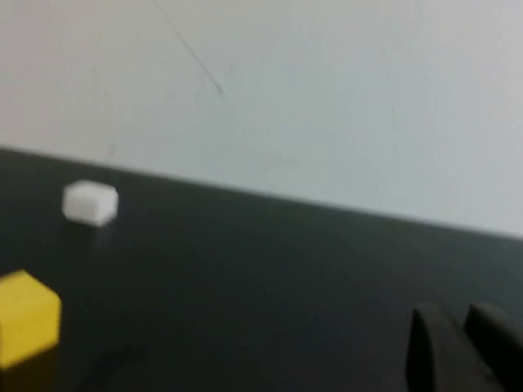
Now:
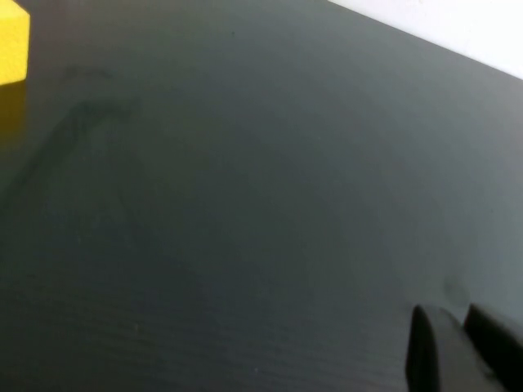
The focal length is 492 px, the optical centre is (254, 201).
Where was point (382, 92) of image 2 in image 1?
[366, 281]
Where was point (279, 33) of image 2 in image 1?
[267, 244]
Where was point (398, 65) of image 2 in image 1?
[378, 249]
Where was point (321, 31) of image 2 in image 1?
[305, 231]
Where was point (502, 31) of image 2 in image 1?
[466, 197]
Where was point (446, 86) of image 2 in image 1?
[426, 259]
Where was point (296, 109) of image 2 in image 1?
[289, 319]
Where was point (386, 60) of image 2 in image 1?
[366, 245]
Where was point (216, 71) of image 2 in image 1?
[216, 298]
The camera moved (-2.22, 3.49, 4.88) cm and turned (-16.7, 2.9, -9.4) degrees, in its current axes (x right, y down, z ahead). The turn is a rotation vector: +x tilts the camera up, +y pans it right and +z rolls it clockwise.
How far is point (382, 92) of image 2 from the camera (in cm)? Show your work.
Same point in image 1: (366, 281)
Lens distortion: small
With the camera's turn undone = (366, 281) rotated by (16.7, -2.9, 9.4) degrees = (337, 152)
Disparity in y = 152 - 92 = 60 px
Pixels from centre = 152 - 201 = -49 px
Depth = (focal length * move down - pixels from centre * move ahead) / disparity = (492 * 3.49 - (-49) * 4.88) / 60 = (1717.08 - (-239.12)) / 60 = 1956.2 / 60 = 32.6 cm
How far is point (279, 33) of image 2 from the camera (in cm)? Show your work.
Same point in image 1: (267, 244)
Lens distortion: small
With the camera's turn undone = (267, 244) rotated by (16.7, -2.9, 9.4) degrees = (247, 99)
Disparity in y = 99 - 33 = 66 px
Pixels from centre = 99 - 201 = -102 px
Depth = (focal length * move down - pixels from centre * move ahead) / disparity = (492 * 3.49 - (-102) * 4.88) / 66 = (1717.08 - (-497.76)) / 66 = 2214.84 / 66 = 33.6 cm
